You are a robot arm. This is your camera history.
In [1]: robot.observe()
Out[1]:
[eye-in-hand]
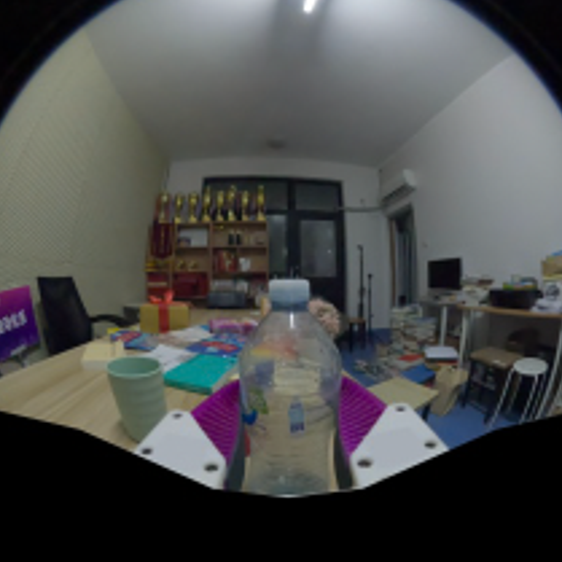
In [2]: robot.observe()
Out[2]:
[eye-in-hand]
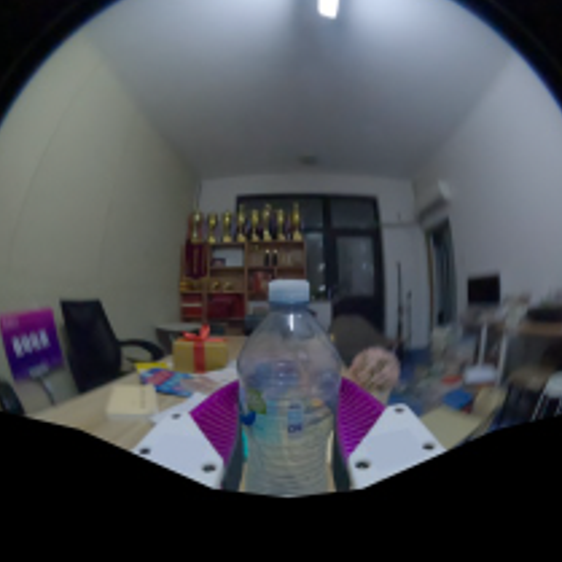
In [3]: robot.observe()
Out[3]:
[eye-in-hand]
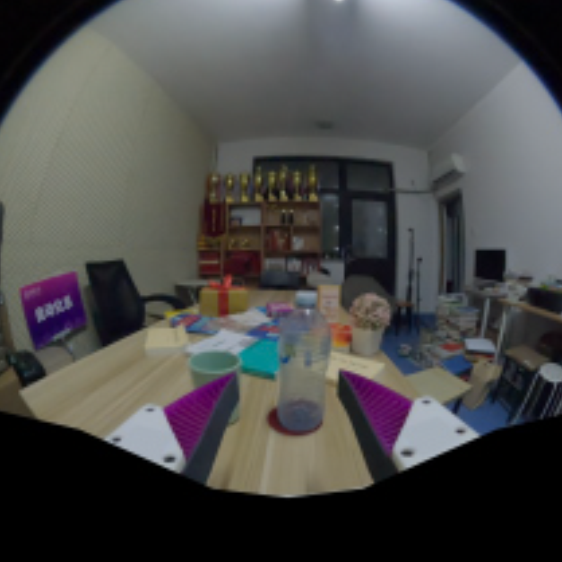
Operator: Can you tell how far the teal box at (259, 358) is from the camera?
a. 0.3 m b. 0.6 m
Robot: b. 0.6 m
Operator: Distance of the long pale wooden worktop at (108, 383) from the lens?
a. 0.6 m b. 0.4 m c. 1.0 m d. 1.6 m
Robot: b. 0.4 m
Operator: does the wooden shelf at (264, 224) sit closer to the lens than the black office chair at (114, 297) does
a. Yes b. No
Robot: b. No
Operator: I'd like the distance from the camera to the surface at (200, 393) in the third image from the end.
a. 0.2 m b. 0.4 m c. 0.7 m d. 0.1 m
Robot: b. 0.4 m
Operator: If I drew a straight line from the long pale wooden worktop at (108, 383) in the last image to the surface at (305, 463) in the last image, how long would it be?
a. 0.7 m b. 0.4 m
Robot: b. 0.4 m
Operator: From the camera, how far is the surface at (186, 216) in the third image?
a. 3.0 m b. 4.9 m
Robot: a. 3.0 m
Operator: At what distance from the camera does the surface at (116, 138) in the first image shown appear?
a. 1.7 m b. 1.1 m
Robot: a. 1.7 m
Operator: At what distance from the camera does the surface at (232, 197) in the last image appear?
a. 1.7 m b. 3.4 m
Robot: b. 3.4 m
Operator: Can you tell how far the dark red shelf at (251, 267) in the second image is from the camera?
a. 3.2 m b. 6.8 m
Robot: a. 3.2 m
